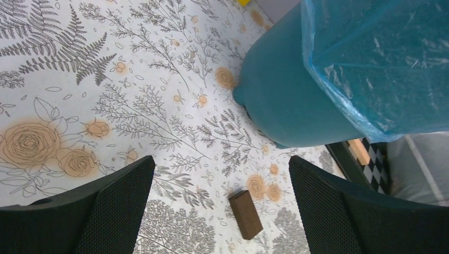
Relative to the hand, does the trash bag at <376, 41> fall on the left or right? right
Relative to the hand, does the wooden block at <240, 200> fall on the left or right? right
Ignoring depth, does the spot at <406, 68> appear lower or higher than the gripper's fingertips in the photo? higher
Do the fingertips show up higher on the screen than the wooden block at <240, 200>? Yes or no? yes
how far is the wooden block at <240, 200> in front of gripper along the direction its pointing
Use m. 0.044 meters
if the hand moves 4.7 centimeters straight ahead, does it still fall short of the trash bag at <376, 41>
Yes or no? yes
